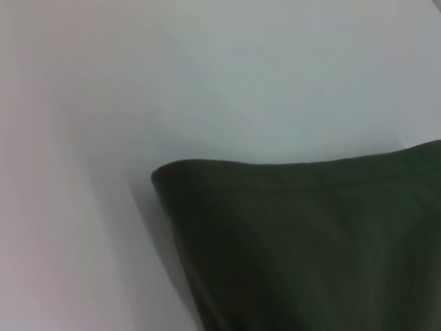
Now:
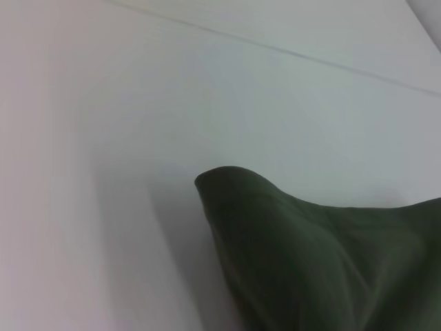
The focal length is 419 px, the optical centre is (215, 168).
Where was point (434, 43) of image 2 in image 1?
out of view
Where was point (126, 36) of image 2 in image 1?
out of view
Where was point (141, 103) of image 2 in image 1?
out of view
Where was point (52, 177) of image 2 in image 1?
out of view
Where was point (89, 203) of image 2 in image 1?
out of view
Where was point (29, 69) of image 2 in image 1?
out of view
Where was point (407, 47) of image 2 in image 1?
out of view
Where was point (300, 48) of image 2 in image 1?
out of view
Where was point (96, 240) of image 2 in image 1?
out of view
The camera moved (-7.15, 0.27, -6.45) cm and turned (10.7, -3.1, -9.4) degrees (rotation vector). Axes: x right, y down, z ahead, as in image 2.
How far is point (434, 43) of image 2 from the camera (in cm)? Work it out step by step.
Same point in image 1: out of view, so can't triangulate
Estimated depth ≈ 77.8 cm
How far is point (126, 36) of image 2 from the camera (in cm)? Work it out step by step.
Same point in image 1: out of view, so can't triangulate
Estimated depth ≈ 29.1 cm
